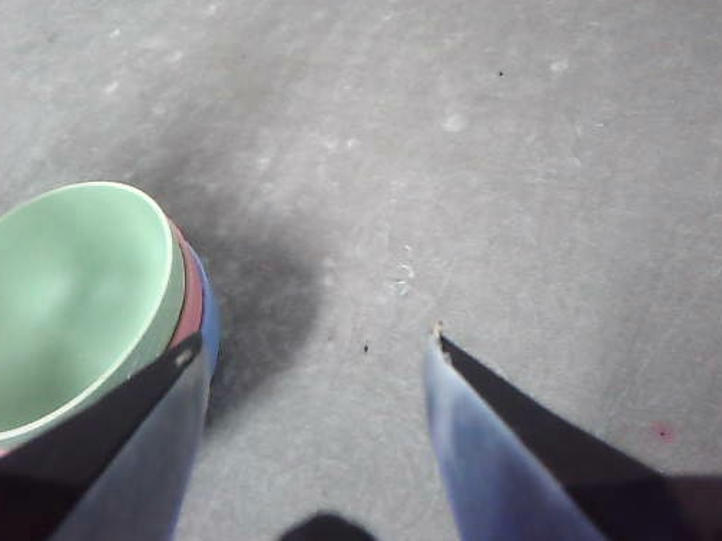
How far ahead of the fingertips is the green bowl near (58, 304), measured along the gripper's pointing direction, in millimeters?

Still 241 mm.

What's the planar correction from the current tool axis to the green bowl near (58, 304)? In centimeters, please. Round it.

The gripper should go 16 cm left and 12 cm down.

